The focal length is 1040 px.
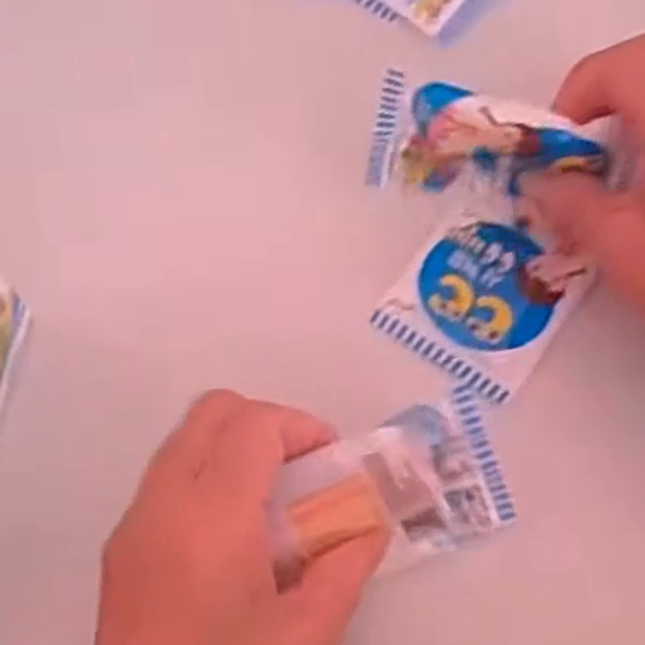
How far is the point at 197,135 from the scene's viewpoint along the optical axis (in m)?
0.654

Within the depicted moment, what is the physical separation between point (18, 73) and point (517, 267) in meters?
0.355

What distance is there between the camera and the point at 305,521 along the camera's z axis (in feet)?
1.160

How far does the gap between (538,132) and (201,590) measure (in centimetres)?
19.3

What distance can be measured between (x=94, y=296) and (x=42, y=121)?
4.24 inches

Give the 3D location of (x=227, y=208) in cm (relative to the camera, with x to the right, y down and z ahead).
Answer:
(-5.9, -7.2, 65.9)

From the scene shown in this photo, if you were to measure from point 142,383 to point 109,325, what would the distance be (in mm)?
40

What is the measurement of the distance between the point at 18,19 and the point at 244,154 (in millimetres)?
152

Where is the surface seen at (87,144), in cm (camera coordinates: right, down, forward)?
(-14.1, -10.7, 63.6)

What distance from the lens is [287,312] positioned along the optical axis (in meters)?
0.669

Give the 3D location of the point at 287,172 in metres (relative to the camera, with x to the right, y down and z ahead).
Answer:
(-0.021, -0.096, 0.663)

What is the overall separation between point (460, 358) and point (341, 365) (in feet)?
0.908

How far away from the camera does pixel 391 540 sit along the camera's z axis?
0.371m

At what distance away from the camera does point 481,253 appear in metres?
0.416

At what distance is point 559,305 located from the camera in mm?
407

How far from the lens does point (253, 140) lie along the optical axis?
25.91 inches

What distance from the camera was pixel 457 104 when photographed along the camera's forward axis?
1.207 feet

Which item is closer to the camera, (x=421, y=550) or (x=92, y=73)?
(x=421, y=550)

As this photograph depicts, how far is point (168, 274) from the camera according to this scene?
653 mm
